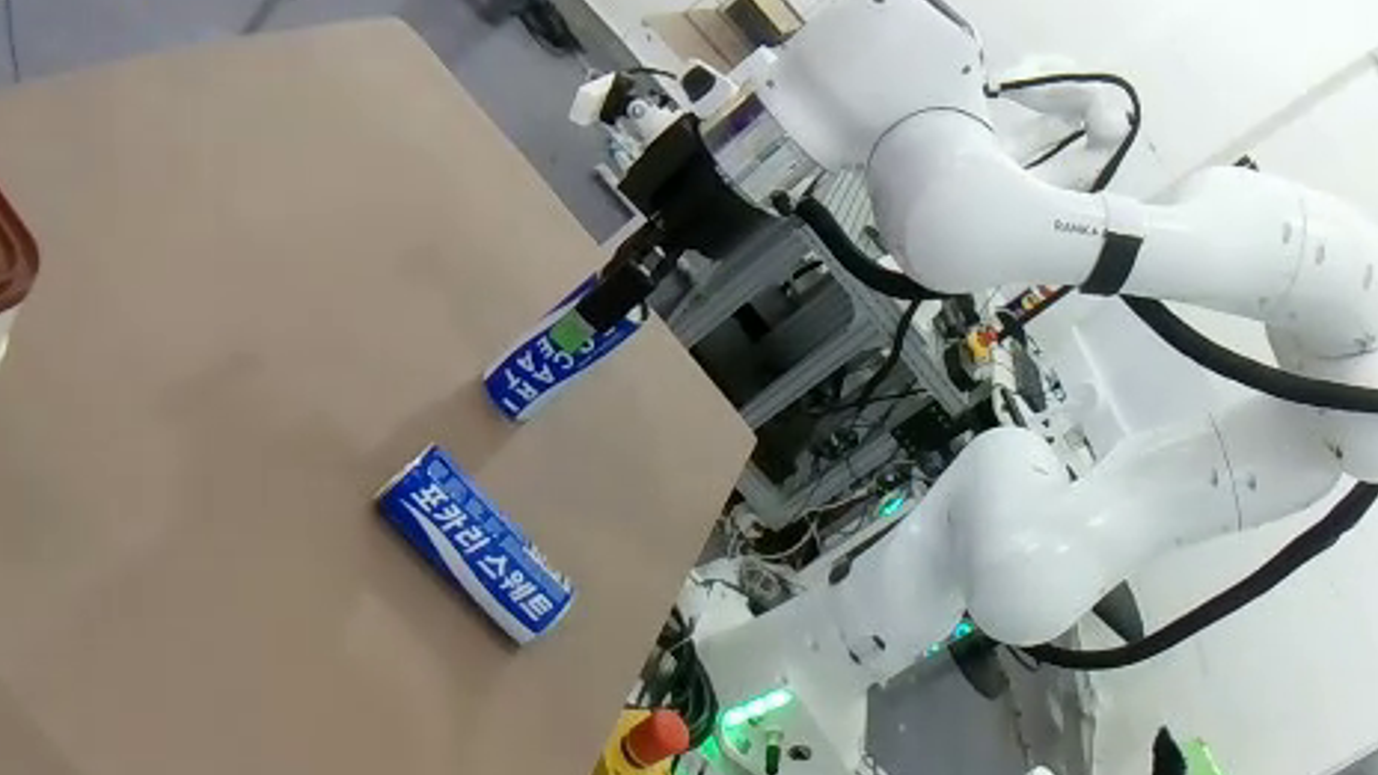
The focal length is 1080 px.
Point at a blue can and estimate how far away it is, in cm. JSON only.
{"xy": [432, 500], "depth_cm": 62.0}
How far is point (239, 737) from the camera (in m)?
0.471
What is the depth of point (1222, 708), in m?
3.580
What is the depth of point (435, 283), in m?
0.803
